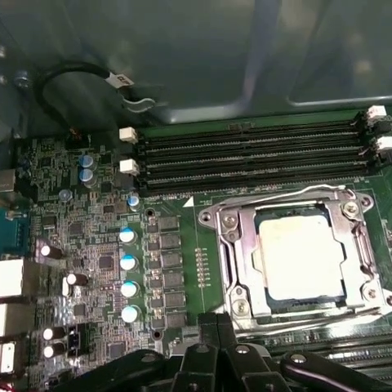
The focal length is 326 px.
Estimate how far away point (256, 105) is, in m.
0.198
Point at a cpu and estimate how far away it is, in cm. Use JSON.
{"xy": [300, 257], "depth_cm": 17.2}
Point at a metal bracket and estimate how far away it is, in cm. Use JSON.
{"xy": [361, 270], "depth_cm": 17.4}
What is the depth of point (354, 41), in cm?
15.4
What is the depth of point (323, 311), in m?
0.166
